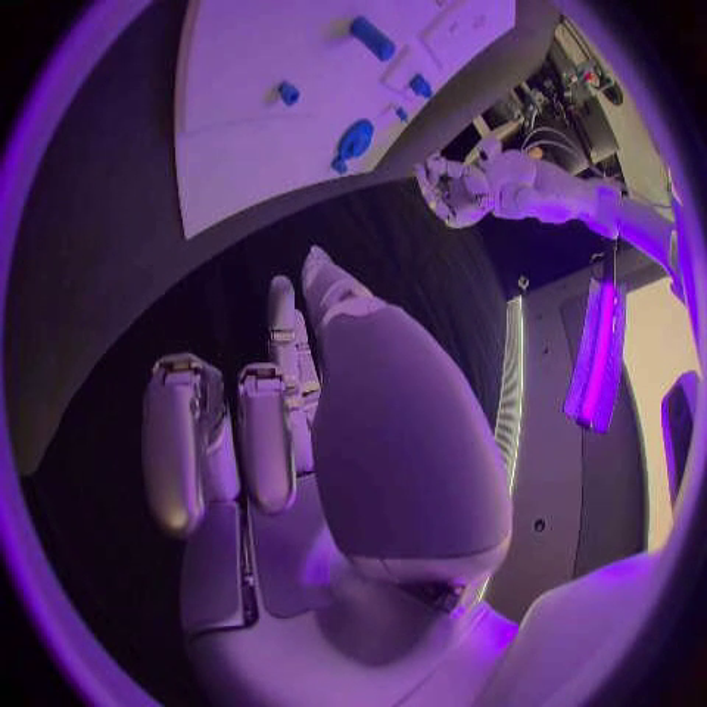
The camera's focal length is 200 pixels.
**Question:** camera to pixel (458, 332) distance pls
**Answer:** 1.26 m

**Question:** Camera-to-pixel (507, 366) range?
**Answer:** 1.94 m

**Question:** Checking: how far is pixel (257, 237) from my camera right now?
**Answer:** 0.29 m

**Question:** Please identify which of pixel (438, 314) and pixel (227, 206) is nearest the camera.
**Answer:** Pixel (227, 206)

**Question:** What's the camera depth reading for pixel (333, 142)?
**Answer:** 0.21 m

**Question:** At what distance from the camera does pixel (511, 448) appear?
**Answer:** 1.41 m

**Question:** Please compute the straight-line distance between pixel (511, 448) and pixel (333, 142).
**Answer:** 2.18 m

